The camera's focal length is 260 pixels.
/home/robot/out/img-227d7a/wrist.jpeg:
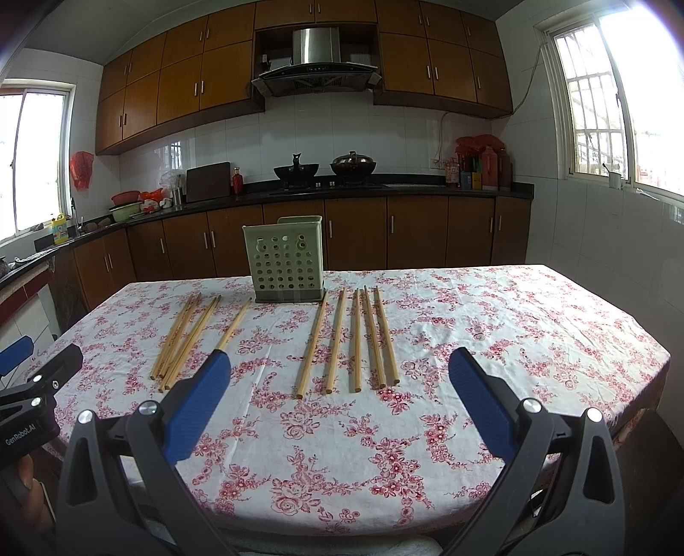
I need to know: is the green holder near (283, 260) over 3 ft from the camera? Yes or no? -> No.
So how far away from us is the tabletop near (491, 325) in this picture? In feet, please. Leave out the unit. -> 1.2
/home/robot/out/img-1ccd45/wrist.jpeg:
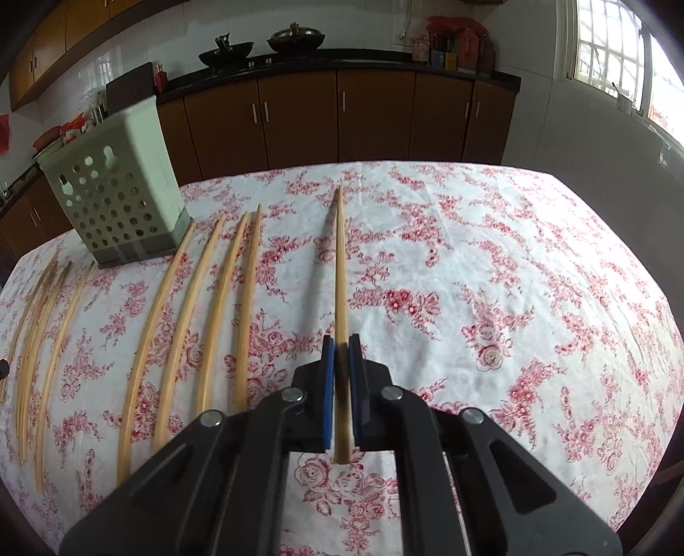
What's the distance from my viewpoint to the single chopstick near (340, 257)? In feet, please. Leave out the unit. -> 0.6
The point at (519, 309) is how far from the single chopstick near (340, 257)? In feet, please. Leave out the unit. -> 0.5
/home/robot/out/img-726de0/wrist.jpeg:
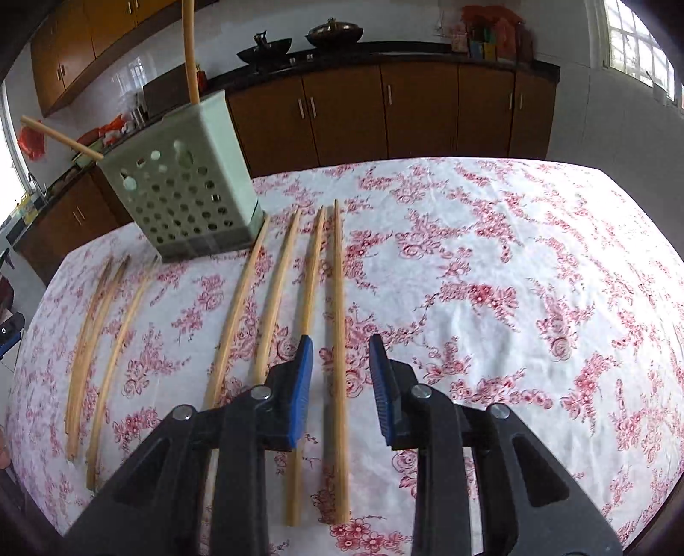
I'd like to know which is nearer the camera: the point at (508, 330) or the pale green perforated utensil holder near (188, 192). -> point at (508, 330)
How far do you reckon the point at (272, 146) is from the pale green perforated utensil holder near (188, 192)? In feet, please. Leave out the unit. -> 4.0
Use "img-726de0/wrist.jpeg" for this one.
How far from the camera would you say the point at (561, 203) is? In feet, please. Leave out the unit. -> 0.8
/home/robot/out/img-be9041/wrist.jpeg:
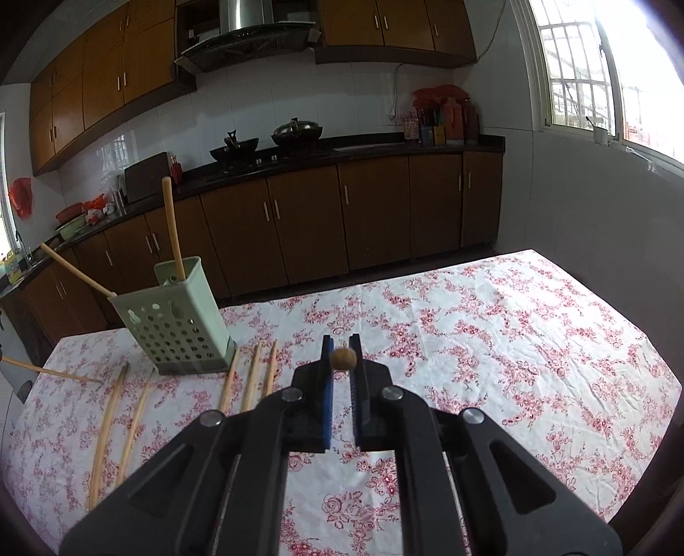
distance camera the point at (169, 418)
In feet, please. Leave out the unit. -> 0.8
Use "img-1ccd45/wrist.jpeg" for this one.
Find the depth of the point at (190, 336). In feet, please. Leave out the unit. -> 0.5
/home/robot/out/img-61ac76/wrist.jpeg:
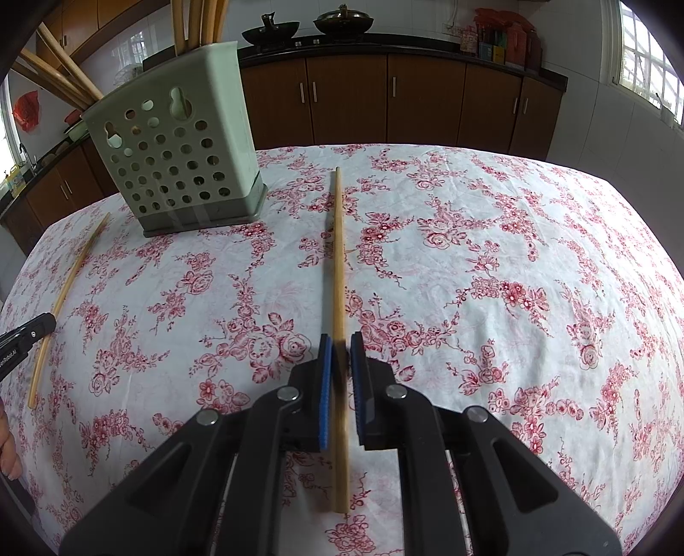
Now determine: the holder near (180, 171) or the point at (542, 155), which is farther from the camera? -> point at (542, 155)
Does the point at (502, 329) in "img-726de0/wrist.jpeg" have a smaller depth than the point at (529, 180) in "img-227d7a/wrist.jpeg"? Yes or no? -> Yes.
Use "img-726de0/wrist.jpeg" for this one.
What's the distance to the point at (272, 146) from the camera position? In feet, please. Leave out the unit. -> 4.0
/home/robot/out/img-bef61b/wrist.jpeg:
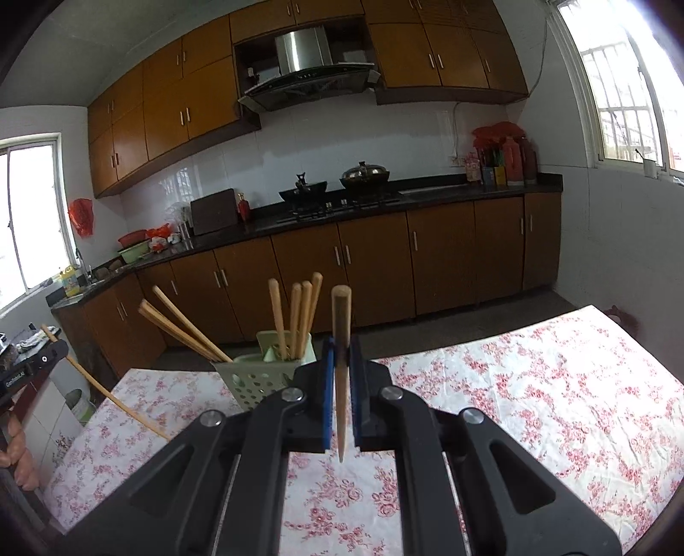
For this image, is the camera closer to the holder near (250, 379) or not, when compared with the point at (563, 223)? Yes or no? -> Yes.
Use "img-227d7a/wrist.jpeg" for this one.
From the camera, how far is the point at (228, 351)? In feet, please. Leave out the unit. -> 1.1
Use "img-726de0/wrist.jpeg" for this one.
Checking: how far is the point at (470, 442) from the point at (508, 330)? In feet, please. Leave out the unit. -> 0.4
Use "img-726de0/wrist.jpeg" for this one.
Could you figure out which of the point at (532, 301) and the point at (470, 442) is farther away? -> point at (532, 301)
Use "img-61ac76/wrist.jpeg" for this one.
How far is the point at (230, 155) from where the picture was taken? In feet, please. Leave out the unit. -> 0.5
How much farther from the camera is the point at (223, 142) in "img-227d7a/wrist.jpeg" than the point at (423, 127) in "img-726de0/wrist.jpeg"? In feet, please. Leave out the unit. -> 2.1
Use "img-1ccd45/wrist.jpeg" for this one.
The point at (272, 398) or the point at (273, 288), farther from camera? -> point at (273, 288)
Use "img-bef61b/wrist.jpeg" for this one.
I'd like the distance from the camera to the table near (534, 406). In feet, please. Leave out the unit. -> 0.9
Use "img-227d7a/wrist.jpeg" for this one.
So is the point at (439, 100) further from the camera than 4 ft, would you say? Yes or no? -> Yes.
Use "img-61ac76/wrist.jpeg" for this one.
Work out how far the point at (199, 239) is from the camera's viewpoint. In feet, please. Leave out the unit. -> 0.6
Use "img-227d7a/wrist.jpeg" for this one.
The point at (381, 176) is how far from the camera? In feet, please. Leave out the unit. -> 6.6
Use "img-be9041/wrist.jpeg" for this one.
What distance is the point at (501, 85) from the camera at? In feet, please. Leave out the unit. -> 3.8
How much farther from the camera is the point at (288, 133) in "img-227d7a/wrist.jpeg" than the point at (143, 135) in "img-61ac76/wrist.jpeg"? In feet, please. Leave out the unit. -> 5.6
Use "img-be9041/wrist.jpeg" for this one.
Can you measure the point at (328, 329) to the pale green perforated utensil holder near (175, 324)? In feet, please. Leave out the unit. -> 0.7
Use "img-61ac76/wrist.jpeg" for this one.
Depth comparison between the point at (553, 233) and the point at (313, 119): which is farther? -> point at (313, 119)
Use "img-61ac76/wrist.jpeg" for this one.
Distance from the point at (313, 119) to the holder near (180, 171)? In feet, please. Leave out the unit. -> 3.9
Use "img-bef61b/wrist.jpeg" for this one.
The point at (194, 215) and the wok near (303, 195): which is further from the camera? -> point at (194, 215)
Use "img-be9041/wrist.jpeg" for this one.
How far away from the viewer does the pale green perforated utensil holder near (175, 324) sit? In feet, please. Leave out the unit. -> 0.9
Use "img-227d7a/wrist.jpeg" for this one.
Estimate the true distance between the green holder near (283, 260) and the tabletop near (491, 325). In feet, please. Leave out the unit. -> 1.2
